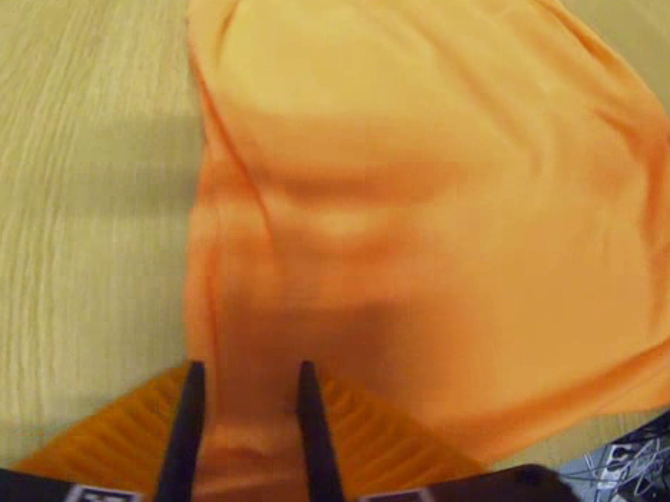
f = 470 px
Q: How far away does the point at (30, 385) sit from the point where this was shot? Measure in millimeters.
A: 140 mm
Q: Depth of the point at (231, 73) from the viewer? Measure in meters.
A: 0.212 m
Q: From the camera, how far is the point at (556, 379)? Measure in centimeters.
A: 16.9 cm
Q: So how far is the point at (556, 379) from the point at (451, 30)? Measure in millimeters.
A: 236 mm
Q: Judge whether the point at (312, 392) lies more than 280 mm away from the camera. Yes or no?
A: no
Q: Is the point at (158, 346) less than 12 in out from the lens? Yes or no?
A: yes
